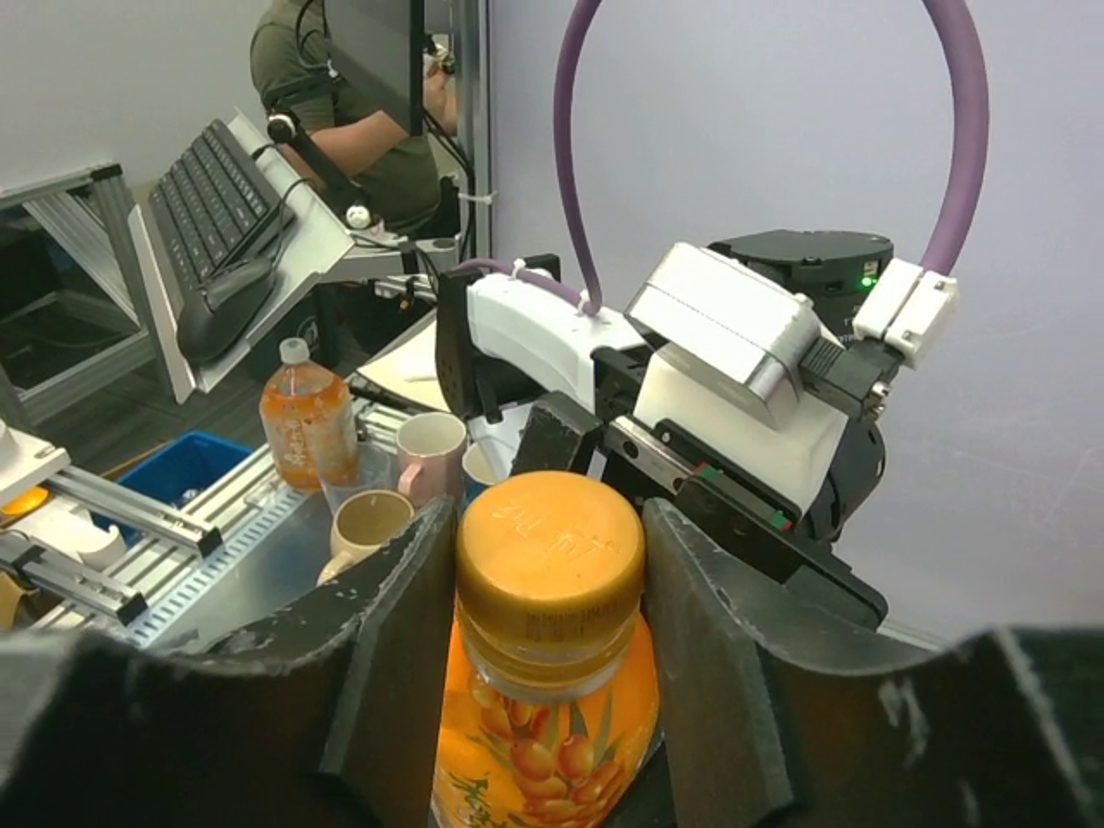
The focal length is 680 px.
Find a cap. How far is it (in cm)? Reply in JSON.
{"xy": [549, 547], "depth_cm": 12.8}
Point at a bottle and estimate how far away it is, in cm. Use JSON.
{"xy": [304, 397], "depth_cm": 79.0}
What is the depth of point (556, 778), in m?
0.149
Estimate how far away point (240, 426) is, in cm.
222.3
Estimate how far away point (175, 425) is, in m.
2.212
